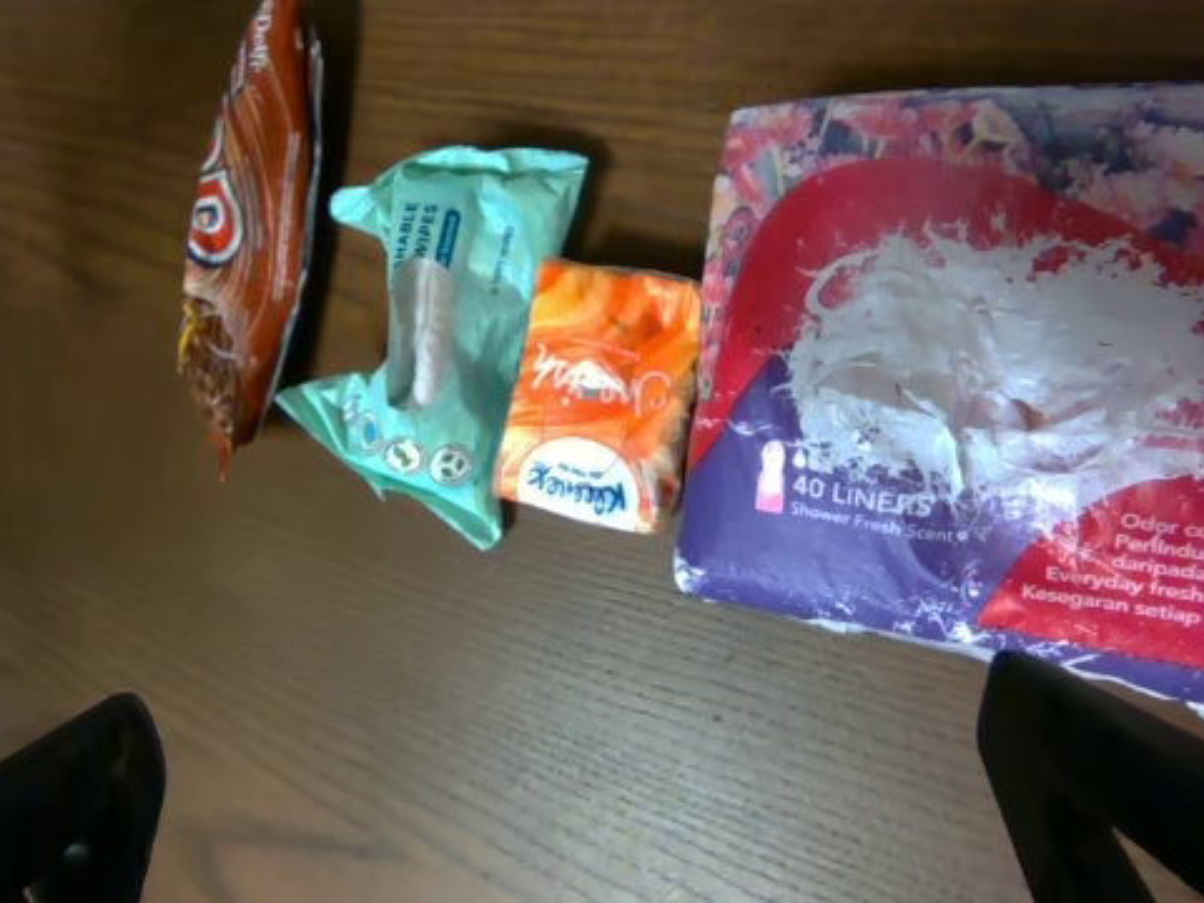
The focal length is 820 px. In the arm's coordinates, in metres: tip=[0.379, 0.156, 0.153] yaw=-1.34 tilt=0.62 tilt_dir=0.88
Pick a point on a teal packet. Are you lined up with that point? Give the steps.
Teal packet: pixel (467, 209)
Spot straight below the gripper: (731, 613)
Gap right in the picture ≈ -0.079 m
Gap up in the picture ≈ 0.113 m
Picture right, in the arm's axes = (cos(yaw), sin(yaw)) = (cos(-1.34), sin(-1.34)) = (0.229, -0.973)
Picture up, in the arm's axes = (-sin(yaw), cos(yaw)) = (0.973, 0.229)
Move = gap right × picture right + gap up × picture up = -0.079 × (0.229, -0.973) + 0.113 × (0.973, 0.229) = (0.092, 0.103) m
Goal = tip + move = (0.379, 0.156) + (0.092, 0.103) = (0.471, 0.259) m
Distance to move = √(0.092² + 0.103²) = 0.138 m
Lined up (within 0.02 m)? 0.138 ≥ 0.02, so no
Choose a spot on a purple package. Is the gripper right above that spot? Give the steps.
Purple package: pixel (1024, 417)
Spot straight below the gripper: (731, 613)
Gap right in the picture ≈ 0.062 m
Gap up in the picture ≈ 0.045 m
Picture right, in the arm's axes = (cos(yaw), sin(yaw)) = (cos(-1.34), sin(-1.34)) = (0.229, -0.973)
Picture up, in the arm's axes = (-sin(yaw), cos(yaw)) = (0.973, 0.229)
Move = gap right × picture right + gap up × picture up = 0.062 × (0.229, -0.973) + 0.045 × (0.973, 0.229) = (0.058, -0.050) m
Goal = tip + move = (0.379, 0.156) + (0.058, -0.050) = (0.437, 0.106) m
Distance to move = √(0.058² + (-0.050)²) = 0.077 m
Lined up (within 0.02 m)? 0.077 ≥ 0.02, so no
